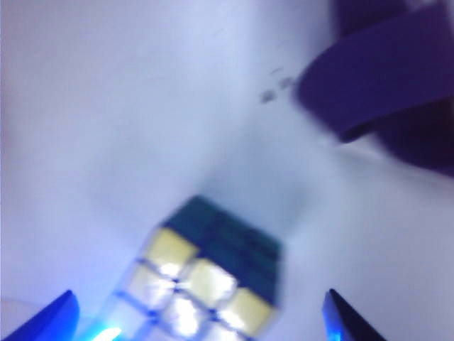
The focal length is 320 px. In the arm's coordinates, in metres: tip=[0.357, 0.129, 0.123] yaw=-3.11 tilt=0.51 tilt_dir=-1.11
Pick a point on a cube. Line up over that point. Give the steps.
Cube: pixel (192, 285)
Spot straight below the gripper: (253, 220)
Gap right in the image ≈ -0.015 m
Gap up in the image ≈ -0.015 m
Image right, in the arm's axes = (cos(yaw), sin(yaw)) = (cos(-3.11), sin(-3.11)) = (-1.000, -0.032)
Image up, in the arm's axes = (-sin(yaw), cos(yaw)) = (0.032, -1.000)
Move = gap right × image right + gap up × image up = -0.015 × (-1.000, -0.032) + (-0.015) × (0.032, -1.000) = (0.015, 0.015) m
New position = tip + move = (0.357, 0.129) + (0.015, 0.015) = (0.372, 0.144) m
Length of the move = √(0.015² + 0.015²) = 0.021 m
Lined up to begin with (within 0.02 m)? 0.021 ≥ 0.02, so no
